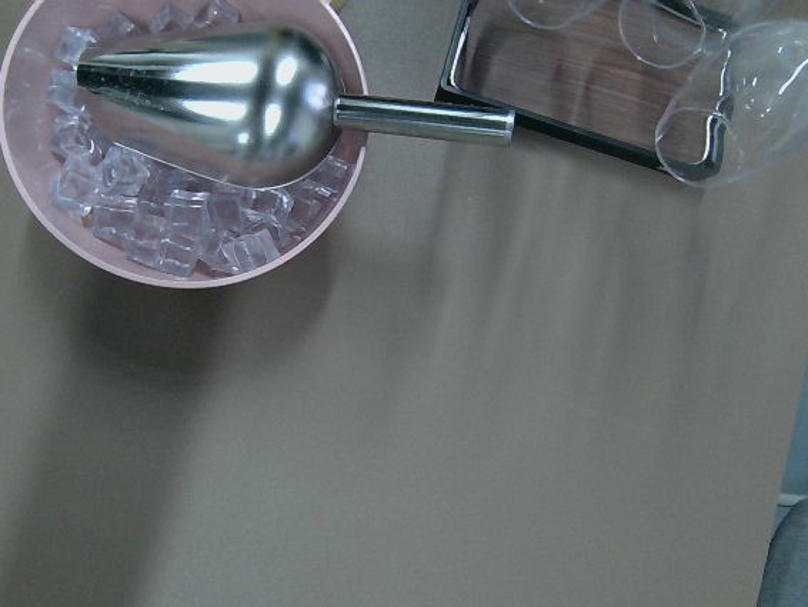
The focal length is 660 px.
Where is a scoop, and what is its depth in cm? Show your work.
Location: (244, 106)
Edges: (295, 29), (295, 179)
Apparent span = 179 - 29 = 150 px
Real span: about 7.7 cm
Distance from the camera = focal length * real span / apparent span = 660 * 7.7 / 150 = 33.9 cm
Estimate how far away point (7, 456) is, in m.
0.420
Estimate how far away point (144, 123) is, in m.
0.359
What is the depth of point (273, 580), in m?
0.431
